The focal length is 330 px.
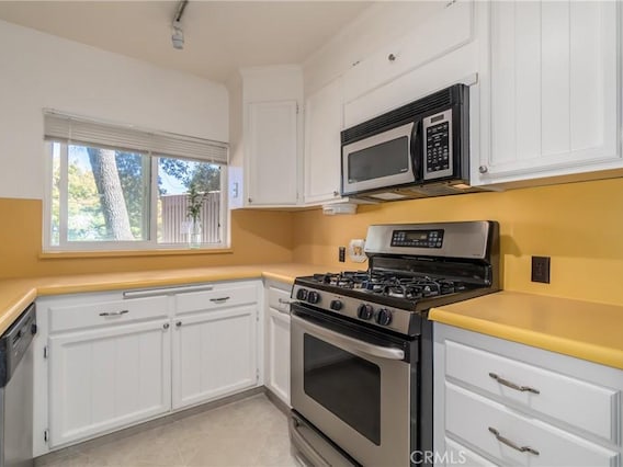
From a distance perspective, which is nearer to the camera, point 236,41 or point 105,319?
point 105,319

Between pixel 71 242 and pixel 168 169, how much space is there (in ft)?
2.82

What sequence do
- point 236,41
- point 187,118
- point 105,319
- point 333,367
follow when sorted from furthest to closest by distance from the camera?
point 187,118 → point 236,41 → point 105,319 → point 333,367

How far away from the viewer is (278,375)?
223 centimetres

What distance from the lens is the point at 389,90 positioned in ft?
5.77

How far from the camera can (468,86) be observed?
4.56ft

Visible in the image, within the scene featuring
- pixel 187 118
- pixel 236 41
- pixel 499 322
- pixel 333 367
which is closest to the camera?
pixel 499 322

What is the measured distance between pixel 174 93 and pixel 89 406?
88.2 inches

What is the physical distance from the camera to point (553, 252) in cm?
138

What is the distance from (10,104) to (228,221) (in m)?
1.56

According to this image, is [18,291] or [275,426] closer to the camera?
[18,291]

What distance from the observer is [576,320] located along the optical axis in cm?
102

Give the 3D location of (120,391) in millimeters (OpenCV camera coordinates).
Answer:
(-1086, 902, 1917)

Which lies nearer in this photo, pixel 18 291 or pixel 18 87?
pixel 18 291

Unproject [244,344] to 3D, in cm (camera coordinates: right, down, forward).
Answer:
(-47, 78, 232)

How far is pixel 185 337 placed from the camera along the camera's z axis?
6.91 ft

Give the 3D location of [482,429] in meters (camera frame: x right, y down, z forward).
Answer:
(0.55, 0.63, 1.05)

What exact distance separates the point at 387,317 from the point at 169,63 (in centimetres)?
250

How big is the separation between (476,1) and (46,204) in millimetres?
2706

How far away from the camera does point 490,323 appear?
101cm

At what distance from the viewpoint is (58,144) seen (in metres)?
2.32

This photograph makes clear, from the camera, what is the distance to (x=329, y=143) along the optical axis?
225cm

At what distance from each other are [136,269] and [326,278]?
5.04 feet
